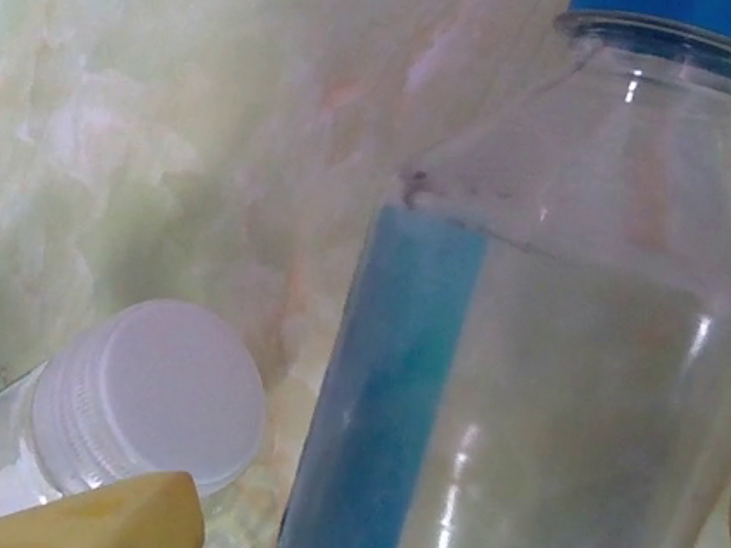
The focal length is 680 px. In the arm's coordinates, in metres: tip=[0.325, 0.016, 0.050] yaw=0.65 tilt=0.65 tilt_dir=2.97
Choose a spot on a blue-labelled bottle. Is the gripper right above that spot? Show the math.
Blue-labelled bottle: pixel (572, 313)
Going straight down, the gripper lands at: (465, 499)
Gap right in the picture ≈ 0.021 m
Gap up in the picture ≈ 0.028 m
Picture right, in the arm's axes = (cos(yaw), sin(yaw)) = (cos(0.65), sin(0.65)) = (0.796, 0.605)
Picture up, in the arm's axes = (-sin(yaw), cos(yaw)) = (-0.605, 0.796)
Move = gap right × picture right + gap up × picture up = 0.021 × (0.796, 0.605) + 0.028 × (-0.605, 0.796) = (0.000, 0.035) m
Goal = tip + move = (0.325, 0.016) + (0.000, 0.035) = (0.325, 0.051) m
Length of the move = √(0.000² + 0.035²) = 0.035 m
Lined up (within 0.02 m)? 0.035 ≥ 0.02, so no
